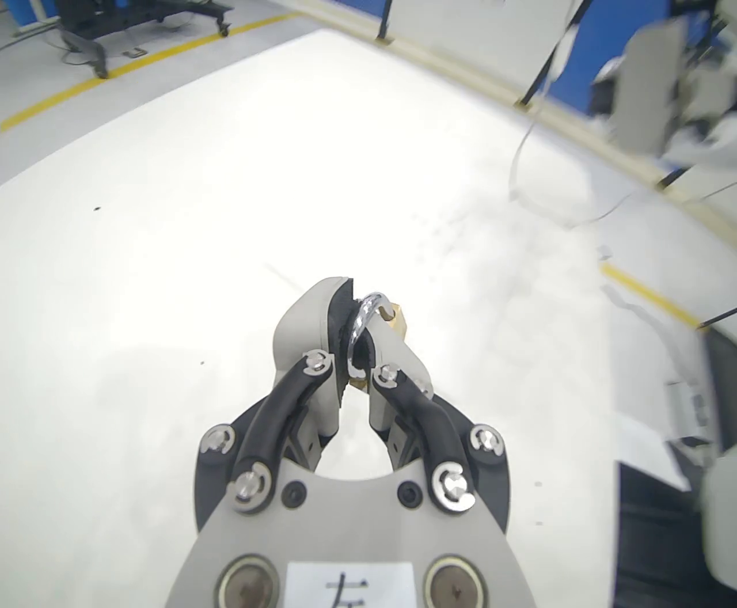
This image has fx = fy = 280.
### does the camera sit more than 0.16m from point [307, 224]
Yes.

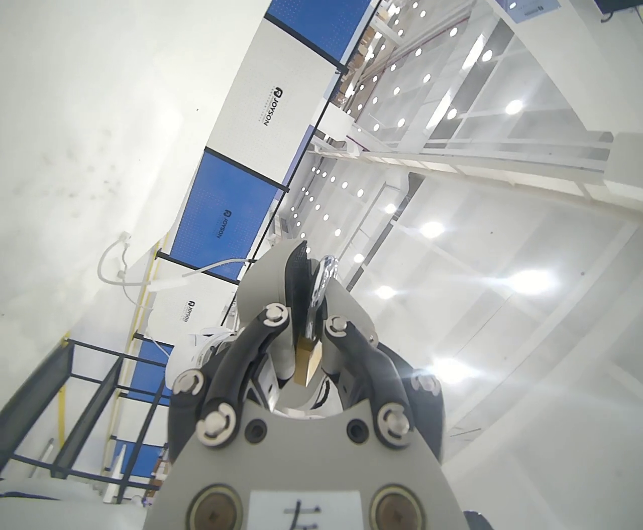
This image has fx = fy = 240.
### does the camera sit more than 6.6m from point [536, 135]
No.

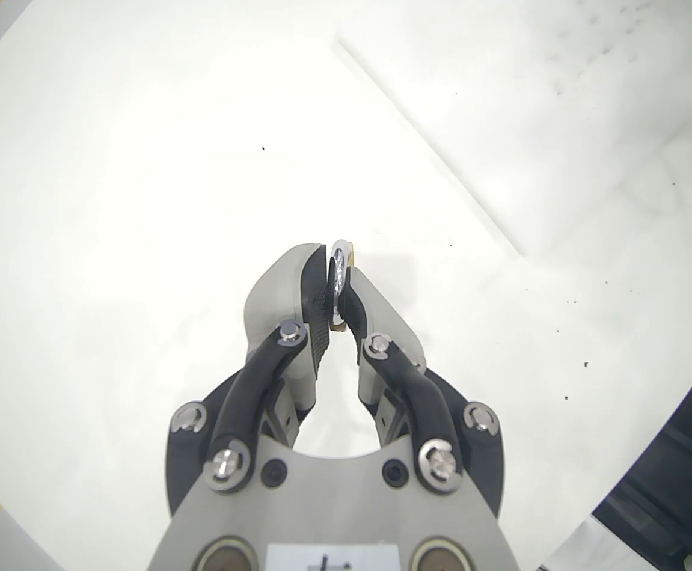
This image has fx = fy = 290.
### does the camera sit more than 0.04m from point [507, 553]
Yes.

